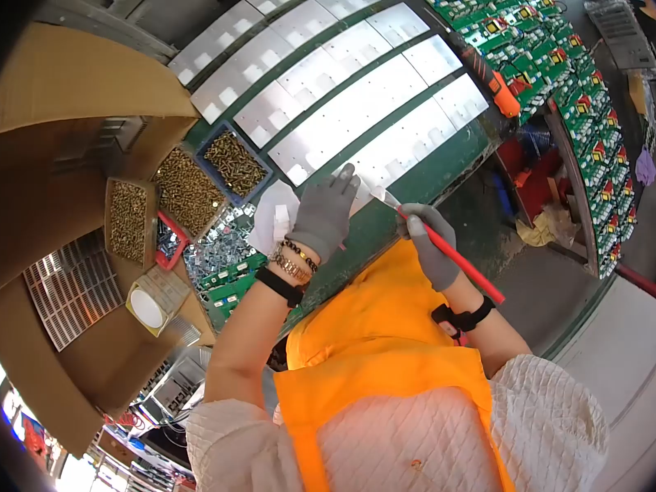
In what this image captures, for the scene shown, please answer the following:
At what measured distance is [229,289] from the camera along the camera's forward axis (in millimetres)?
524

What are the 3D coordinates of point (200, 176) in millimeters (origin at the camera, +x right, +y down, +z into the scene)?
(-255, -134, 438)

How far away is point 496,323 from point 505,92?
0.467m

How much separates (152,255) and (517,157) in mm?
1324

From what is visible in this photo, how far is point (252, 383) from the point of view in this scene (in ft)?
0.964

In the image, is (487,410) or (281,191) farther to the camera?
(281,191)

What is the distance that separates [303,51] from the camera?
0.377 metres

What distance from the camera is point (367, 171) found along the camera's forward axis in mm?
438

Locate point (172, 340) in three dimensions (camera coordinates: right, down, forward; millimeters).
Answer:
(-452, 273, 586)

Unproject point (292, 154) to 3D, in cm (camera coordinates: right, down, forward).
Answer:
(-6.6, -16.3, 42.9)

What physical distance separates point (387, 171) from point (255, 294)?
0.308m

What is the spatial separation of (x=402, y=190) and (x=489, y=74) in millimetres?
330

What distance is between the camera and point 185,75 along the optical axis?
360 millimetres

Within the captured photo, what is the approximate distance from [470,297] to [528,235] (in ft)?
3.329

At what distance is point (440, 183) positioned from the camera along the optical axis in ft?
1.520

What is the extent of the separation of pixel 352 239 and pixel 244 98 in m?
0.355

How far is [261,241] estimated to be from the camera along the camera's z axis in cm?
44.4

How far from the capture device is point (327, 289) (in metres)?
0.542

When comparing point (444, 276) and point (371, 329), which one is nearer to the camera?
point (444, 276)

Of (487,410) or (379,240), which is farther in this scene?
(379,240)

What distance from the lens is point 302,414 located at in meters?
0.194
